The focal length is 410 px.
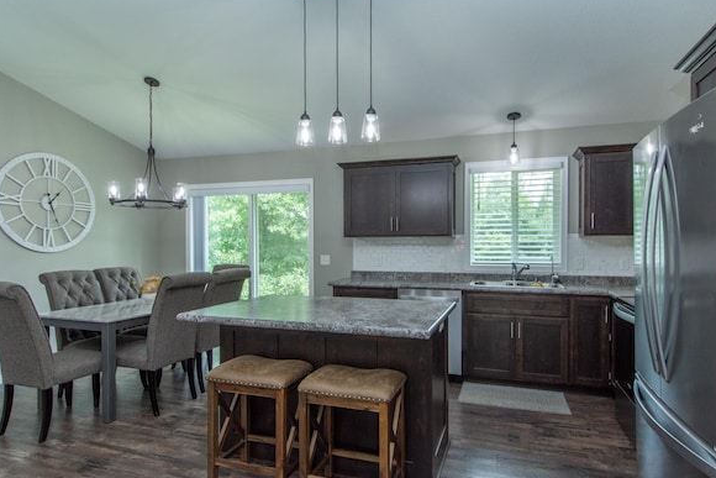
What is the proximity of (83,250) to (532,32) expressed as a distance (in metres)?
4.93

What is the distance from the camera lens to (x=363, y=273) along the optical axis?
15.4ft

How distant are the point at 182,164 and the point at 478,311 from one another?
4.24 meters

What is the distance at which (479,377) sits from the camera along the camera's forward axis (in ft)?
12.1

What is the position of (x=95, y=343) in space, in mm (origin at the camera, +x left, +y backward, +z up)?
(2065, -3289, -830)

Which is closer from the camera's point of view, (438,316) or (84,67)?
(438,316)

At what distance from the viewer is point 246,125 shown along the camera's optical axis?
4.52 meters

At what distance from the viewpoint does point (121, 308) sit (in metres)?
3.44

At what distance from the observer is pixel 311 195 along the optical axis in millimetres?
4940

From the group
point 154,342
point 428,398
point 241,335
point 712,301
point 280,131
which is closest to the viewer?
point 712,301

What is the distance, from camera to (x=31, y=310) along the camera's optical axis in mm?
2666

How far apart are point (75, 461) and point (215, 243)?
3.34 m

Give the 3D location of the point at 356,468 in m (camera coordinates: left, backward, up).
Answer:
(0.01, -2.15, -1.22)

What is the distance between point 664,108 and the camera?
3.50m

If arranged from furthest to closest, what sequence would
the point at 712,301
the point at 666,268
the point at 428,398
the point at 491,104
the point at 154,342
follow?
1. the point at 491,104
2. the point at 154,342
3. the point at 428,398
4. the point at 666,268
5. the point at 712,301

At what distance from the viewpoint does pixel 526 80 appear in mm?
3275

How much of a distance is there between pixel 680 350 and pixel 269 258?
4494mm

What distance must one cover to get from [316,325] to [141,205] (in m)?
2.39

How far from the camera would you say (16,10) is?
3215 mm

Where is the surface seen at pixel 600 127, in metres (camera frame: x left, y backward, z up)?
(-2.32, -3.87, 1.06)

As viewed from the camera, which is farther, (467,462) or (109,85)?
(109,85)

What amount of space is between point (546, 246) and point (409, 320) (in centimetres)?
267
